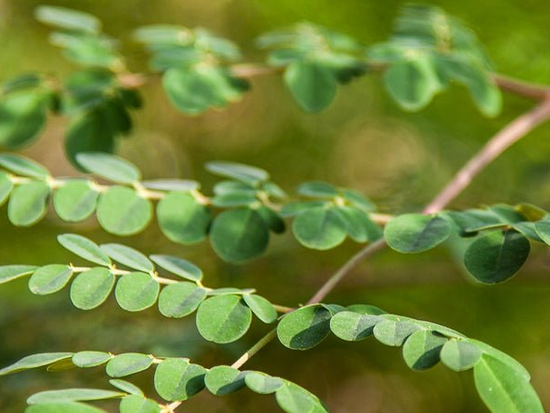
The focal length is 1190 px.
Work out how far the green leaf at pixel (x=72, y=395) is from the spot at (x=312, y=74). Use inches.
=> About 4.0 inches apart.
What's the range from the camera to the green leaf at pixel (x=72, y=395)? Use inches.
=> It's roughly 7.0 inches from the lens.
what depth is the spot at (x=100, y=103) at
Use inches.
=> I'd estimate 10.3 inches.
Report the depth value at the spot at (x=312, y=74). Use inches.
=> Somewhere near 10.1 inches.
